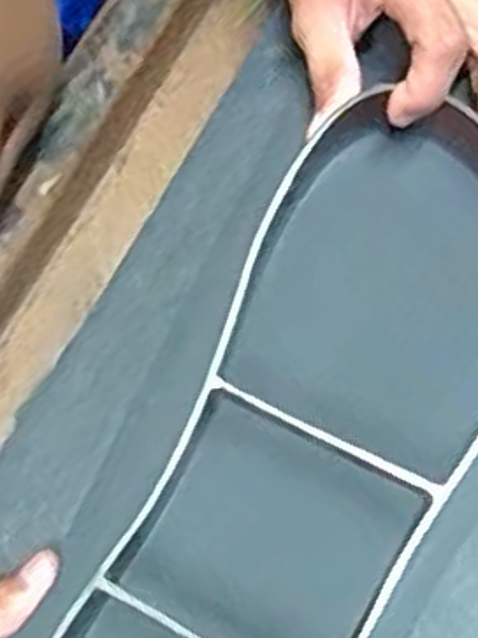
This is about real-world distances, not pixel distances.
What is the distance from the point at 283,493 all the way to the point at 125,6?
0.881ft

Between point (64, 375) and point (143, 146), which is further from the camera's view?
point (143, 146)

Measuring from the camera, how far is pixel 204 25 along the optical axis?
565 mm

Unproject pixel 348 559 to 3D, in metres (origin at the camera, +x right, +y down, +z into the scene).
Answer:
(0.042, 0.092, 0.401)

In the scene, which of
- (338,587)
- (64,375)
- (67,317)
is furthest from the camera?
(67,317)

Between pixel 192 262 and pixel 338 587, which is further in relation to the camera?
pixel 192 262

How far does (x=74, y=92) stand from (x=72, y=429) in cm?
17.3

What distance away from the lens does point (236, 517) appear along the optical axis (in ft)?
1.34

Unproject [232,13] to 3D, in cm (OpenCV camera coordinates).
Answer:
(-0.4, -17.1, 56.6)

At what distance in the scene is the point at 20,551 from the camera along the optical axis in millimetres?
418

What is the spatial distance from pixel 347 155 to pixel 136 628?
0.22 m

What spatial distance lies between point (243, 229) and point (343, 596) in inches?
6.23

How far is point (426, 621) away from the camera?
404mm

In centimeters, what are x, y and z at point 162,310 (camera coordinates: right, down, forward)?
(-3.3, -0.4, 45.0)

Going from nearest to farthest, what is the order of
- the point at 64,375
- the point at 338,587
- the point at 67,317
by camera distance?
1. the point at 338,587
2. the point at 64,375
3. the point at 67,317

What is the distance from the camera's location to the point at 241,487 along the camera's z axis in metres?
0.41

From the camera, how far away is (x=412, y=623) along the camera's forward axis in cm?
40.4

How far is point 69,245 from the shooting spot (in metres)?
0.53

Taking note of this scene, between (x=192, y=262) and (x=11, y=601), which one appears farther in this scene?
(x=192, y=262)

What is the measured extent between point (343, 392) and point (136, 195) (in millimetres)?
175

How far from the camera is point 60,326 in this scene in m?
0.52

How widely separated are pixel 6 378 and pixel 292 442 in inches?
6.63

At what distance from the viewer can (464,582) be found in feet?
1.33
